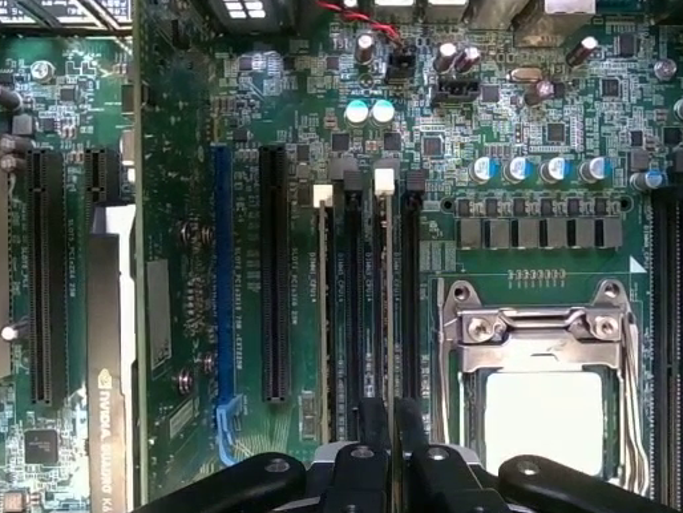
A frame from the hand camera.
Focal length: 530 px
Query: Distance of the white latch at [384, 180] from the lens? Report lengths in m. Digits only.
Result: 0.173
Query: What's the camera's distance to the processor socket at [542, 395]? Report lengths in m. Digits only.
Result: 0.186
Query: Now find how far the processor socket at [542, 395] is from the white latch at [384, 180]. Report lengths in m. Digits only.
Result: 0.096
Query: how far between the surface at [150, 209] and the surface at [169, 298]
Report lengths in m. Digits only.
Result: 0.025
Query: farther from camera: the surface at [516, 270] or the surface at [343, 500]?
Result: surface at [516, 270]
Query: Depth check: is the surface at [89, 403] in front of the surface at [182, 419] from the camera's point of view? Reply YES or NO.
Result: YES
